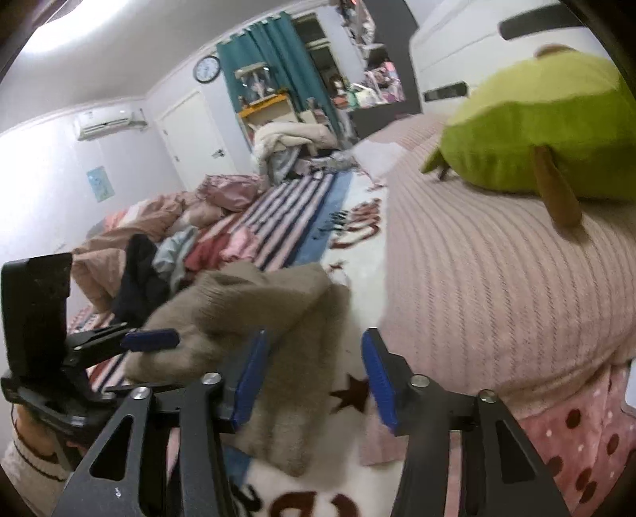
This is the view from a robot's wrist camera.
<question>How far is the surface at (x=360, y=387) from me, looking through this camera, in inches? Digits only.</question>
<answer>8.1</answer>
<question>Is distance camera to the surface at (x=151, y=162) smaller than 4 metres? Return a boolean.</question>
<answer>True</answer>
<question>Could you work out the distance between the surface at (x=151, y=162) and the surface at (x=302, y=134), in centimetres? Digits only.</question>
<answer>243.3</answer>
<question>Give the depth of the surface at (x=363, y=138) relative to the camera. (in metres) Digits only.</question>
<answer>1.236</answer>
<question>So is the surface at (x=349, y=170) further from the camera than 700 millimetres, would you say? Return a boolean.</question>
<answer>True</answer>
